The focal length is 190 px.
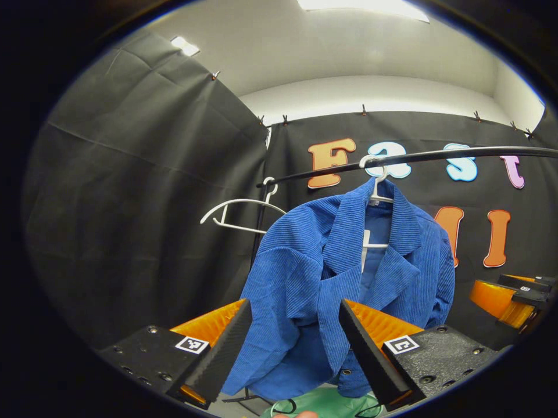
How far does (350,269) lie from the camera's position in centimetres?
25.5

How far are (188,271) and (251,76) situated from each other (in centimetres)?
257.6

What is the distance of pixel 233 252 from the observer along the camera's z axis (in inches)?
35.81

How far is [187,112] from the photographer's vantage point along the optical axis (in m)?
0.638

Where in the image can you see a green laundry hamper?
(328, 403)

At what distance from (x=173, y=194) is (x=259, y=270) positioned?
0.529m

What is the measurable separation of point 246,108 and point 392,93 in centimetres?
165.3

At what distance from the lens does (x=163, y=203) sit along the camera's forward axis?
1.924 feet

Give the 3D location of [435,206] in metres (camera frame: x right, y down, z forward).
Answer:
(0.668, -0.013, 0.590)

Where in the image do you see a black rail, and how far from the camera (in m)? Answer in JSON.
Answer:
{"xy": [450, 154], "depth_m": 0.199}

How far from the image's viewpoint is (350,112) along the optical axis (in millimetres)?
963

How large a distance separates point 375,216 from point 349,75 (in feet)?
8.330

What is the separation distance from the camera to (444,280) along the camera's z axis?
0.747 feet

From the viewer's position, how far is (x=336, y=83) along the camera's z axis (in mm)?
1749

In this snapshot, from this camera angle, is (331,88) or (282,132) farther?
(331,88)

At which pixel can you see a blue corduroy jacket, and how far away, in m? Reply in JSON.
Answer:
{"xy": [328, 278], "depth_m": 0.263}

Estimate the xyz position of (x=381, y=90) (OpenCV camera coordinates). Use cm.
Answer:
(110.5, -154.3, 145.1)

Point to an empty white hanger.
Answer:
(241, 212)

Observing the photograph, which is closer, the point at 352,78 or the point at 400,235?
the point at 400,235

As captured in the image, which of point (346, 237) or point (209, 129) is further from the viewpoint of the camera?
point (209, 129)

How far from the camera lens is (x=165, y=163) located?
0.584 m
